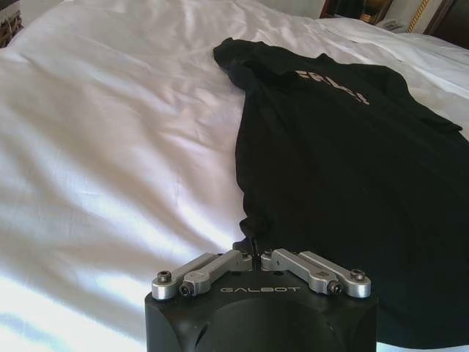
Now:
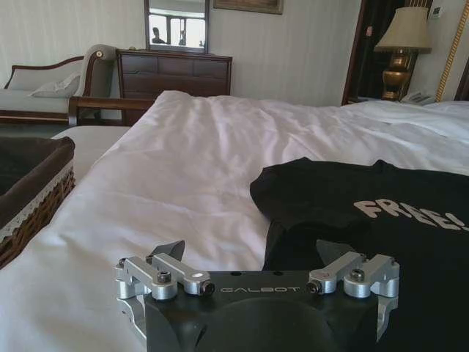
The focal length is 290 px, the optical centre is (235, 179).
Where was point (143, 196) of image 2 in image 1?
[105, 45]
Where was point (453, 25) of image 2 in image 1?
out of view
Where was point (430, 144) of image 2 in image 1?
[385, 64]
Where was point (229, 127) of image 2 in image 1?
[197, 11]
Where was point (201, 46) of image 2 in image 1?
out of view
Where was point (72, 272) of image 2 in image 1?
[40, 84]
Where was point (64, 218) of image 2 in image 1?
[23, 43]
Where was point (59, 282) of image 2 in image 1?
[28, 88]
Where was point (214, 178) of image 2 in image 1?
[177, 50]
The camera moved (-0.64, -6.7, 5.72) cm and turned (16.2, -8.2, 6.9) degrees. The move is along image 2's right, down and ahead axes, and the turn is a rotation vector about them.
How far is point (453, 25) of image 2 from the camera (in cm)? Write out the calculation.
In image 1: out of view, so can't triangulate
Depth by eye ≈ 216.6 cm
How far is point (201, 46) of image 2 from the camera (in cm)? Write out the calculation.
In image 1: out of view, so can't triangulate
Depth by eye ≈ 327.7 cm
